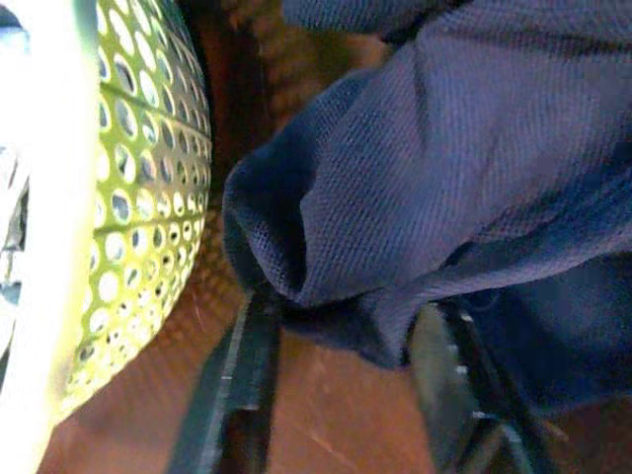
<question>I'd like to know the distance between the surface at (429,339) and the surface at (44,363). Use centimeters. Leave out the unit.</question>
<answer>7.9</answer>
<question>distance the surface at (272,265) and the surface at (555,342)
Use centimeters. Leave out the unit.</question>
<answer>7.0</answer>
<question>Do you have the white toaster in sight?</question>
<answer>no</answer>
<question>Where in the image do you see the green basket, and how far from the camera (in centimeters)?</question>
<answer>(139,197), 10.8 centimetres</answer>
